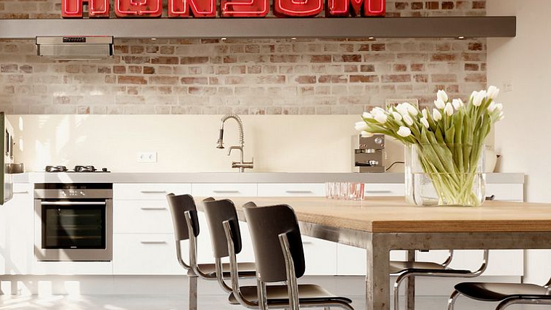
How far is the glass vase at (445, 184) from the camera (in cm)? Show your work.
Edges: (404, 176), (486, 176)
Physical size ≈ 29.5 cm
Size in the image = 486 − 404 = 82 px
Focal length ≈ 740 px
Depth = focal length × physical size / size in the image = 740 × 29.5 / 82 = 266.2 cm
